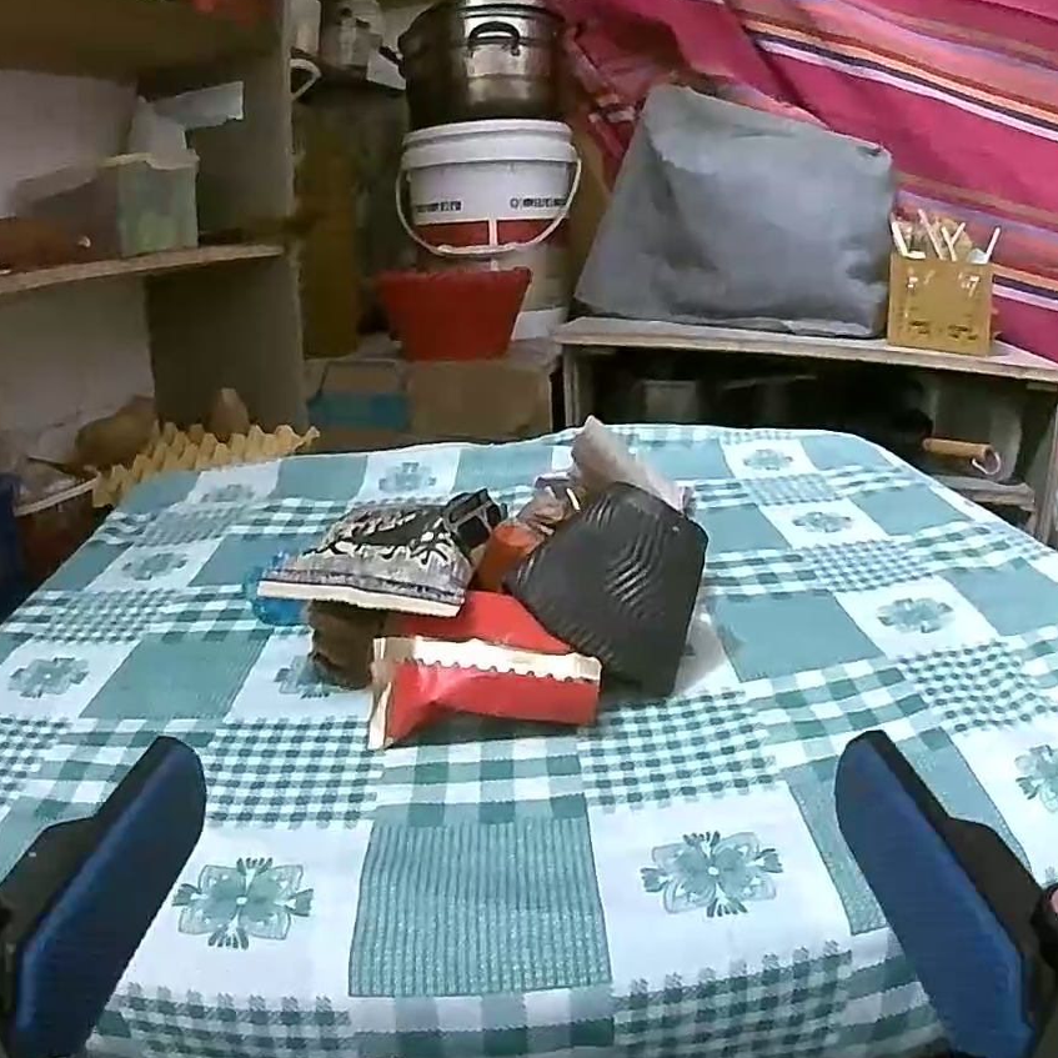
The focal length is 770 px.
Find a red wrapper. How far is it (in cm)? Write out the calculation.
Location: (492, 688)
Endpoints: (373, 675), (576, 652)
Span in the image = sqrt((576 - 373)**2 + (675 - 652)**2) = 204 px
True span ~ 8.8 cm
Depth = focal length * true span / span in the image = 770 * 8.8 / 204 = 33.2 cm
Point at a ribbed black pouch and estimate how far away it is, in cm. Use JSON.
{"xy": [617, 593], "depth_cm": 33.8}
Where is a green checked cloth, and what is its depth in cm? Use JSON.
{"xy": [516, 918], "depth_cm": 22.6}
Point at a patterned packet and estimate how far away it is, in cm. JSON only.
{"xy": [380, 556], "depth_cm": 33.8}
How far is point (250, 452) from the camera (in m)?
0.960
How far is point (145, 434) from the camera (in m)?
0.966
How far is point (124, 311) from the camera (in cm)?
100.7
